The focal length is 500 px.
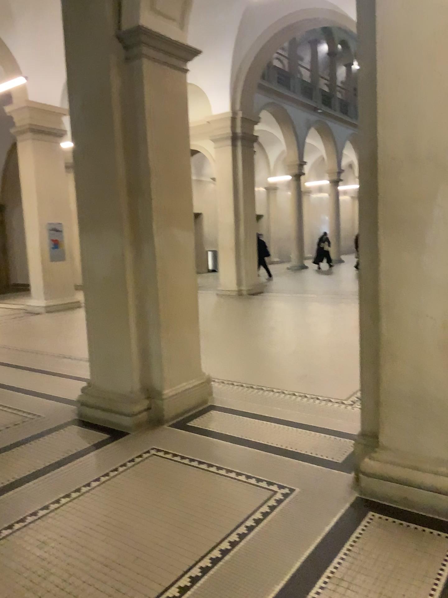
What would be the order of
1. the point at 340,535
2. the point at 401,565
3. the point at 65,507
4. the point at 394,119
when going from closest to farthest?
the point at 401,565 → the point at 340,535 → the point at 394,119 → the point at 65,507

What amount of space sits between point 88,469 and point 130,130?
8.56 feet

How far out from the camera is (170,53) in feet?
13.3

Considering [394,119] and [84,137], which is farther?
[84,137]

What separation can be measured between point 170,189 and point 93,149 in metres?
0.73

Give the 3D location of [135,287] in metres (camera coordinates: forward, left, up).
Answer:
(4.18, 0.74, 0.04)

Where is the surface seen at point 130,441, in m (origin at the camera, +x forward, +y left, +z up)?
(3.88, 0.72, -1.16)

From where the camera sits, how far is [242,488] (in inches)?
122

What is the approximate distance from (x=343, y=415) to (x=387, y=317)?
1602 mm

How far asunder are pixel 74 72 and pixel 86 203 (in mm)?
1086

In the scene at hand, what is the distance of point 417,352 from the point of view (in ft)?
8.98

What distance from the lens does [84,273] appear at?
4430 millimetres

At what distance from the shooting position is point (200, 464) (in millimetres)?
3430

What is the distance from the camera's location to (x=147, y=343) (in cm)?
421

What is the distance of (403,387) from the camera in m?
2.86

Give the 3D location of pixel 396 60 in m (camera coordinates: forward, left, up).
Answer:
(2.69, -0.94, 1.25)

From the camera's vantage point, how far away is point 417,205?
266 centimetres

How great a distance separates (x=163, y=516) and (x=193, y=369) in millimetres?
1940

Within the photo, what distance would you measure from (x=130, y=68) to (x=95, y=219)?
1259 millimetres

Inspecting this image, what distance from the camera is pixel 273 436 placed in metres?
3.89

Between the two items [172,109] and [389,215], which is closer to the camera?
[389,215]

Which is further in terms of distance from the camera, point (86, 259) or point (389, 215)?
point (86, 259)

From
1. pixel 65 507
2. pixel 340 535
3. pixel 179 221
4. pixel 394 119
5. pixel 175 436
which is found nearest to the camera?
pixel 340 535
